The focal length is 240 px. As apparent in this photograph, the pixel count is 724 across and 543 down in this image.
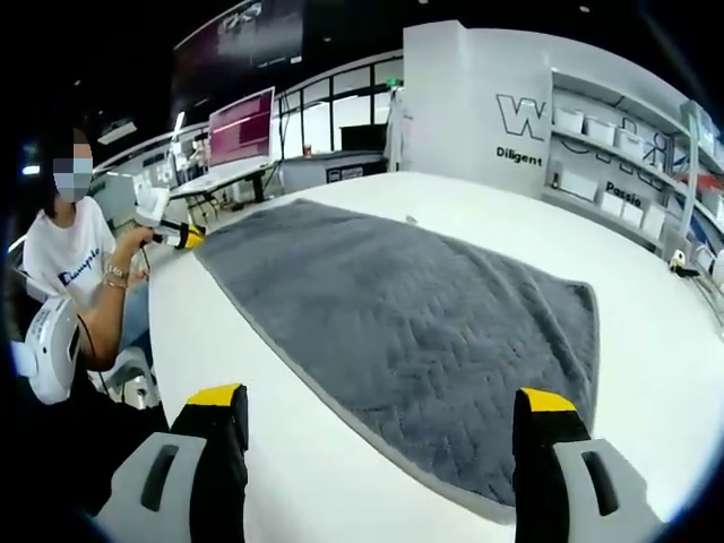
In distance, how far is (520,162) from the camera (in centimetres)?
195.3

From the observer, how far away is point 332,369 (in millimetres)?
183

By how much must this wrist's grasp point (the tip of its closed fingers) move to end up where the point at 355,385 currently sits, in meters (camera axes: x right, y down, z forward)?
(-0.026, 0.023, 0.043)

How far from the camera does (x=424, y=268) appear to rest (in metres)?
0.310

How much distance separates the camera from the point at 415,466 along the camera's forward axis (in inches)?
4.57

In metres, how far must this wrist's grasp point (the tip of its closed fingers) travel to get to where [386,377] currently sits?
0.053

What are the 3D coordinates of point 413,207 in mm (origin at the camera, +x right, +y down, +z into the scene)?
(95, -184, 568)

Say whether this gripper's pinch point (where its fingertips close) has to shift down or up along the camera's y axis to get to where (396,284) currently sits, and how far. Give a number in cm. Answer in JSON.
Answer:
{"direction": "up", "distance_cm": 5.2}

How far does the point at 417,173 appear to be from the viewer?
3.664ft

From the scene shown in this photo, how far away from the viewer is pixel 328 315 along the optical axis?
0.238 meters

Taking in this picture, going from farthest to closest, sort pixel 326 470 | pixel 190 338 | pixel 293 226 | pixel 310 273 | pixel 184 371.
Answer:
pixel 293 226 → pixel 310 273 → pixel 190 338 → pixel 184 371 → pixel 326 470

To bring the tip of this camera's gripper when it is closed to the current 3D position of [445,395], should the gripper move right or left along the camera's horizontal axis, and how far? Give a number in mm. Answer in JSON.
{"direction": "right", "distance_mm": 41}

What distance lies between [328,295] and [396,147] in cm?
259.3

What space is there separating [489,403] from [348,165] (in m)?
2.567

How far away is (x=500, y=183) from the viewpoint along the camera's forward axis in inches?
87.06

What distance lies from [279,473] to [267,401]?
6.1 cm

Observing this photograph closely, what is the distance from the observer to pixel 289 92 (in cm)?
402.3

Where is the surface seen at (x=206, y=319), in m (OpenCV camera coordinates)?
(-0.199, 0.044, 0.230)

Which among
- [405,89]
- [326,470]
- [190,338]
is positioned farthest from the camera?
[405,89]

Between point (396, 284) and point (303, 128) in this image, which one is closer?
point (396, 284)

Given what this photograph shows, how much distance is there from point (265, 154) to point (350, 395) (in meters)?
0.691

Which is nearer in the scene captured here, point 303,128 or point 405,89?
point 405,89

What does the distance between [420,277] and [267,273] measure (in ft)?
0.667

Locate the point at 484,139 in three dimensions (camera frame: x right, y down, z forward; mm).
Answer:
(1193, -1548, 2070)

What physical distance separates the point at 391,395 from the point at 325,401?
0.050m

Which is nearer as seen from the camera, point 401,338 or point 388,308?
point 401,338

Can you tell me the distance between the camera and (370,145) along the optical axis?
3287 millimetres
